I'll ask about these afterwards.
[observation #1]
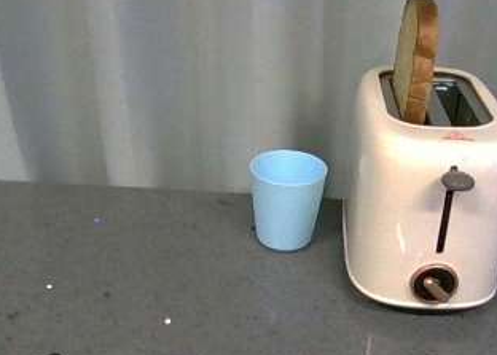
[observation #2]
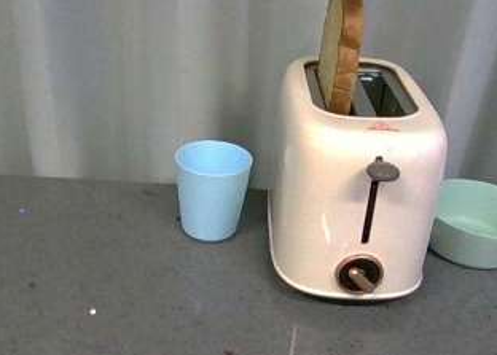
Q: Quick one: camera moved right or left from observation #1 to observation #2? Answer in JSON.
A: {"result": "right"}
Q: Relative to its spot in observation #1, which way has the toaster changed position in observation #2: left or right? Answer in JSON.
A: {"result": "left"}
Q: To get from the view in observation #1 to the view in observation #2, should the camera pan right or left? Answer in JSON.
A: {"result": "right"}
